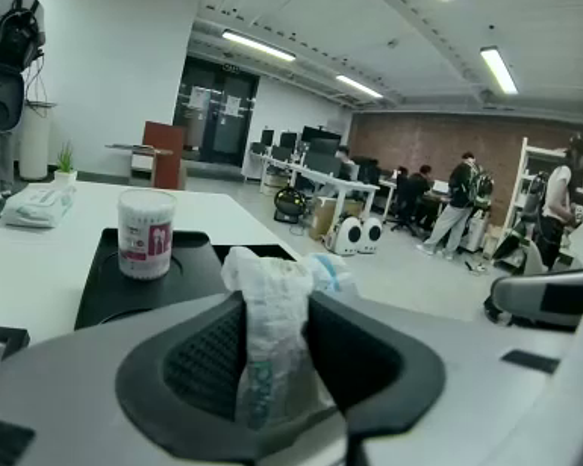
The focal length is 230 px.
the surface at (412,130) depth estimate = 4.7 m.
front-most of the surface at (282,165), the surface at (352,250) = The surface at (352,250).
the surface at (87,20) distance to camera = 1.2 m.
the surface at (470,79) depth (from camera) = 2.7 m.
depth reading for the surface at (356,227) = 2.5 m.
the surface at (352,250) → the surface at (470,79) length = 3.5 m.
the surface at (200,50) depth estimate = 3.2 m.
real distance the surface at (200,50) to the surface at (412,130) = 4.9 m.
